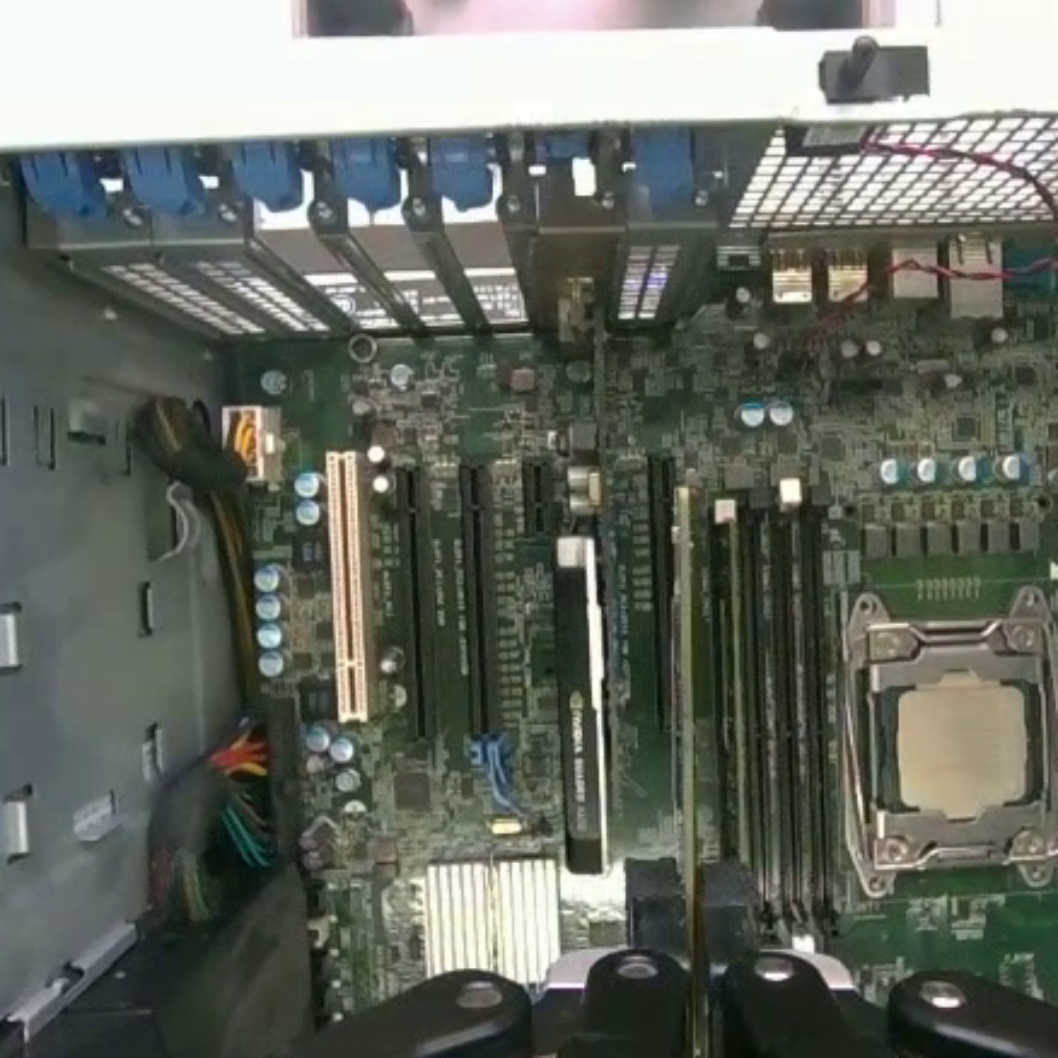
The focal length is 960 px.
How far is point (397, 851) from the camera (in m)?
0.317
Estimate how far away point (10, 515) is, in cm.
19.7
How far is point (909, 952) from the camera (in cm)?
32.4
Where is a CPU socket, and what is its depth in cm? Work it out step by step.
Location: (957, 771)
Opposite edges: (952, 623), (962, 864)
Apparent size = √((962 - 952)² + (864 - 623)²) = 241 px
Actual size ≈ 8.1 cm
Distance from the camera = focal length × actual size / apparent size = 960 × 8.1 / 241 = 32.3 cm
